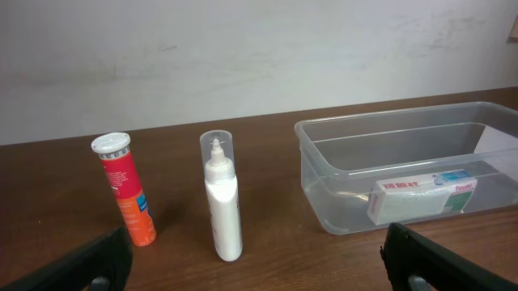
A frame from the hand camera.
Estimate where the white bottle is relative to the camera in 3D, returning x, y, z in mm with axes x right, y down, z forward.

(-34, 51, 243)

In mm, how far is the orange tube from the fingertips along x, y and z, given camera axes x right, y down, z forward? Positive values mean it lies in that axis's positive direction from the fingertips.

(-136, 13, 178)

